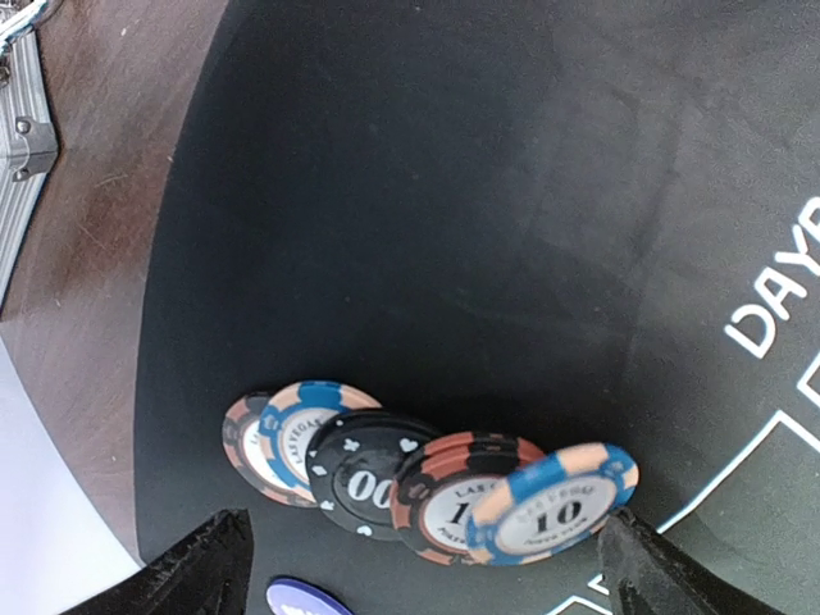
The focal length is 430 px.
Q: how far ahead along the gripper direction is the purple disc near [291, 596]
Reply in plain English.
A: Still 1.9 centimetres.
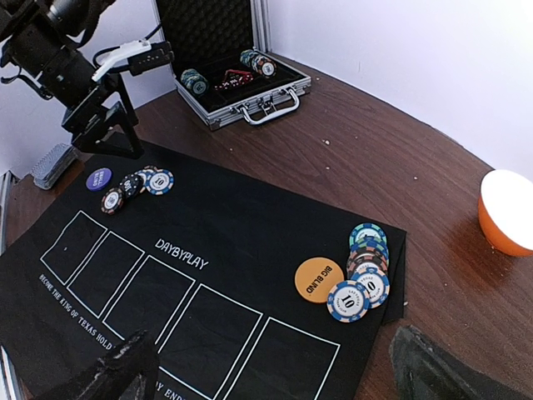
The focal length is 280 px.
Q: how far ahead along the gripper direction is the orange round disc near [319, 274]
Reply in plain English.
A: Still 15.3 centimetres.
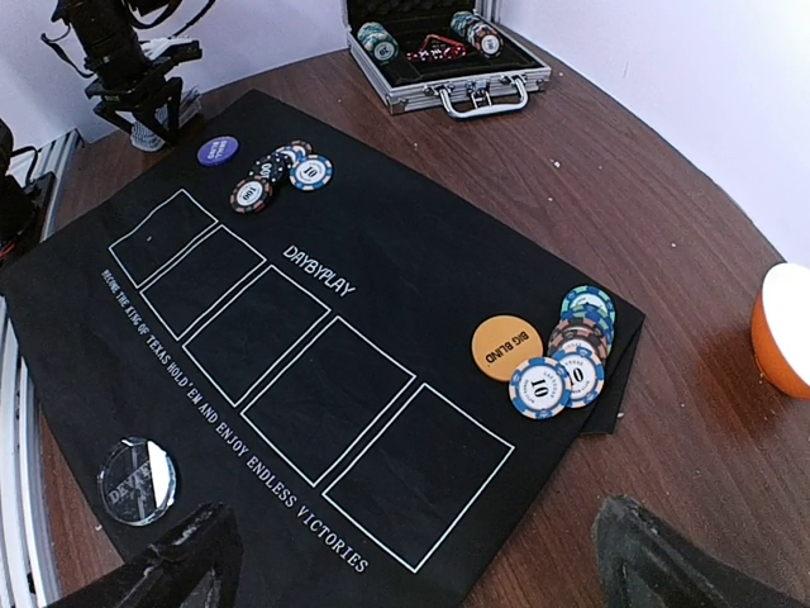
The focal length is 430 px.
Q: how far ahead along the gripper direction is the orange round disc near [504, 341]
Reply in plain English.
A: Still 18.6 centimetres.
